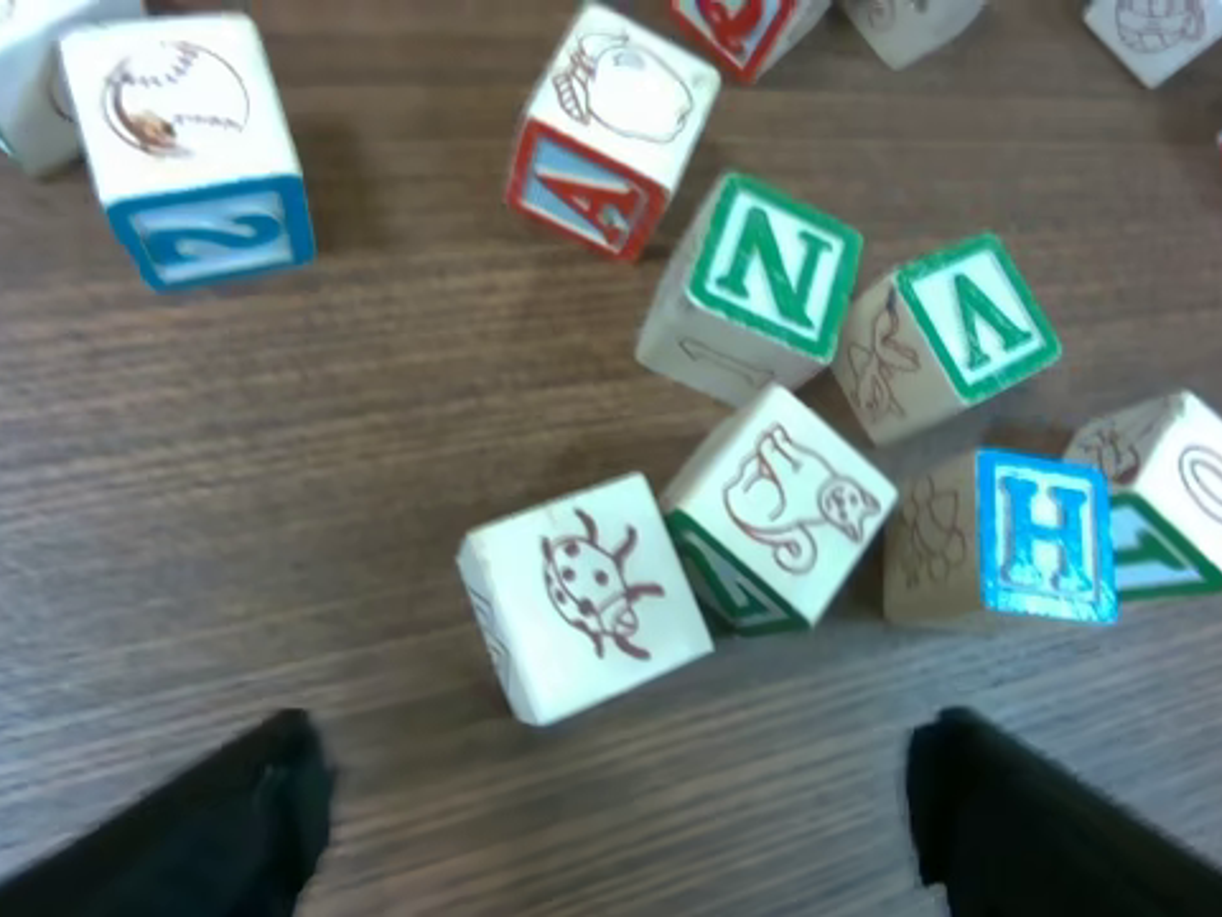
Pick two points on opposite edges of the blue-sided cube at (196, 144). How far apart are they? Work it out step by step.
Physical size ~ 2.9 cm
Opposite edges: (89, 173), (286, 121)
Apparent size = sqrt((286 - 89)**2 + (173 - 121)**2) = 204 px
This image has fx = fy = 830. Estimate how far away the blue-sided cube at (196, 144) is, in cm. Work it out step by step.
Distance = focal length * physical size / apparent size = 830 * 2.9 / 204 = 11.8 cm
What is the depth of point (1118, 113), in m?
0.23
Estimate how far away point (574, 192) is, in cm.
15.9
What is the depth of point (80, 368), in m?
0.14
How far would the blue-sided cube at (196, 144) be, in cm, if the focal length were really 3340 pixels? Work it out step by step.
Distance = focal length * physical size / apparent size = 3340 * 2.9 / 204 = 47.5 cm
